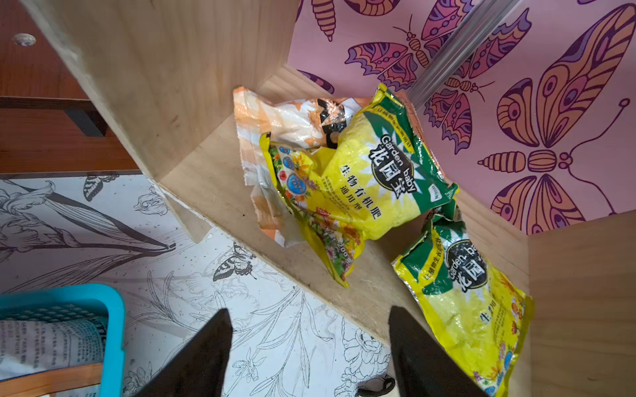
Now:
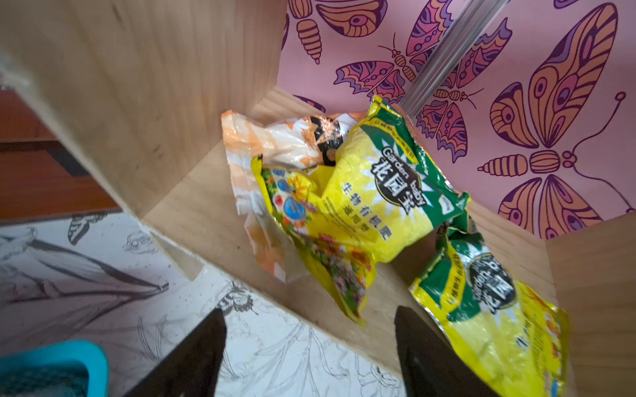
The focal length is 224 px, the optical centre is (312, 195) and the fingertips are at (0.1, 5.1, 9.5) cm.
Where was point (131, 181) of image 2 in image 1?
[151, 147]
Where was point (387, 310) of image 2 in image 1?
[372, 281]
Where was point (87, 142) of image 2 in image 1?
[119, 110]
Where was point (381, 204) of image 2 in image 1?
[374, 187]
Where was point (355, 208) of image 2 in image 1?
[351, 188]
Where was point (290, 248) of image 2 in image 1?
[289, 219]
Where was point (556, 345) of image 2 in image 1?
[516, 324]
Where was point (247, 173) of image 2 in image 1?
[255, 148]
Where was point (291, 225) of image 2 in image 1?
[292, 199]
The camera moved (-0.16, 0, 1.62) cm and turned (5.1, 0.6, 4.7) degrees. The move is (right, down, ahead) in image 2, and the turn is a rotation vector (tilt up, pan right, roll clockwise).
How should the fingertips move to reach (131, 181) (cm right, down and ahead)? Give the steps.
Same point in image 1: (151, 147)
Lens distortion: small
Corrected for the turn = (151, 147) rotated by (-5.1, -0.6, -4.7) degrees = (147, 181)
Parallax in x = 147 − 131 = 16 px
Pixels from centre = 147 − 312 = -165 px
Depth = (focal length × move right − pixels from centre × move ahead) ÷ parallax = (224 × (-0.16) − (-165) × 1.62) ÷ 16 = (-35.84 − (-267.3)) ÷ 16 = 231.46 ÷ 16 = 14.5 cm
Right of the camera = (x − centre x) × depth ÷ focal length = (131 − 312) × 14.5 ÷ 224 = -11.7 cm
Down from the camera = (y − centre y) × depth ÷ focal length = (181 − 195) × 14.5 ÷ 224 = -0.9 cm
From the fingertips = (right, down, depth) − fingertips = (-11.7, -0.9, 14.5) − (0.1, 5.1, 9.5) = (-11.8, -6.0, 5.0) cm
Between the fingers? no
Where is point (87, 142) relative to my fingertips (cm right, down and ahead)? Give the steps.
Same point in image 1: (119, 110)
Lens distortion: small
Corrected for the turn = (119, 110) rotated by (-5.1, -0.6, -4.7) degrees = (115, 147)
Parallax in x = 115 − 87 = 28 px
Pixels from centre = 115 − 312 = -197 px
Depth = (focal length × move right − pixels from centre × move ahead) ÷ parallax = (224 × (-0.16) − (-197) × 1.62) ÷ 28 = (-35.84 − (-319.14)) ÷ 28 = 283.3 ÷ 28 = 10.1 cm
Right of the camera ≈ -10.2 cm
Down from the camera ≈ -2.2 cm
From the fingertips = (right, down, depth) − fingertips = (-10.2, -2.2, 10.1) − (0.1, 5.1, 9.5) = (-10.3, -7.3, 0.6) cm
Between the fingers? no
